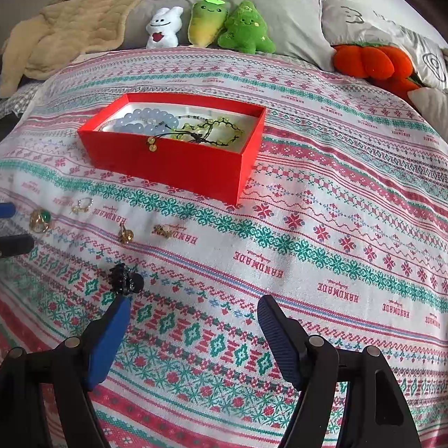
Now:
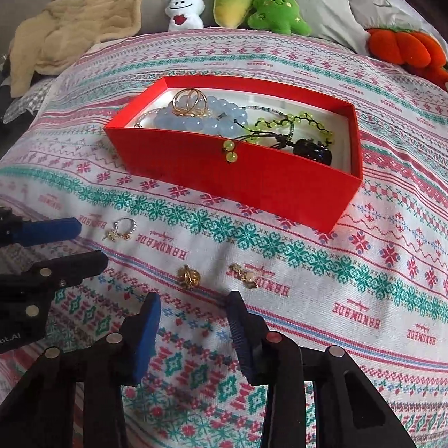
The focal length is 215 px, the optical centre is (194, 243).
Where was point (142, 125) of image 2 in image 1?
[103, 130]
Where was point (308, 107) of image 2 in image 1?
[229, 113]
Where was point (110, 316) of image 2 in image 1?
[68, 264]
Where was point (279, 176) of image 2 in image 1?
[187, 160]
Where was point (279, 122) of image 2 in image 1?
[202, 126]
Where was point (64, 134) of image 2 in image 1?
[46, 136]
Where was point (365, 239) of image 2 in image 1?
[268, 208]
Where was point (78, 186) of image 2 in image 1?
[54, 176]
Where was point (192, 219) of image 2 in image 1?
[132, 196]
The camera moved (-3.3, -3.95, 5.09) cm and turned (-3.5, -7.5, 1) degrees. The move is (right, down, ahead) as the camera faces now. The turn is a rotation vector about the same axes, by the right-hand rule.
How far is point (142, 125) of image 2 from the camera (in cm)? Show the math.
In image 1: (103, 130)
Lens distortion: too large to triangulate
Estimated depth ~ 15.9 cm
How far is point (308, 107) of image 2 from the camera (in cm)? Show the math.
In image 1: (229, 113)
Lens distortion: too large to triangulate
Estimated depth ~ 13.0 cm
